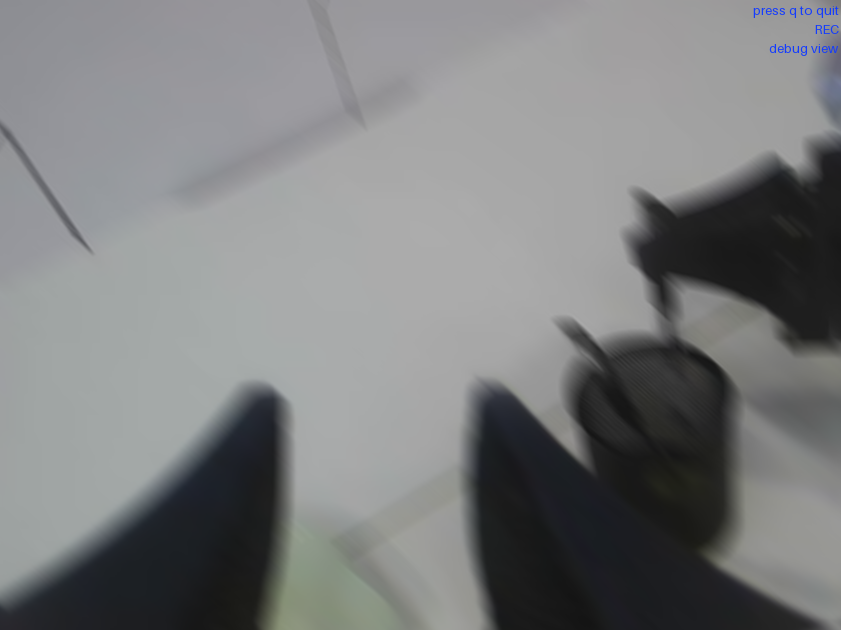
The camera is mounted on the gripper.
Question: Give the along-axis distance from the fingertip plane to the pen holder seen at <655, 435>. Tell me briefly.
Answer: I'd say 26.1 cm.

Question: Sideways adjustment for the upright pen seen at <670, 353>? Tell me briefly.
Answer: For the upright pen seen at <670, 353>: 17.0 cm to the right.

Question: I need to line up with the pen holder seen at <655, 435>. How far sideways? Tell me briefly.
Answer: For the pen holder seen at <655, 435>: 16.5 cm to the right.

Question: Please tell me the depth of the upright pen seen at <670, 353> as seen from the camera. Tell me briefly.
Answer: That's 42.1 cm.

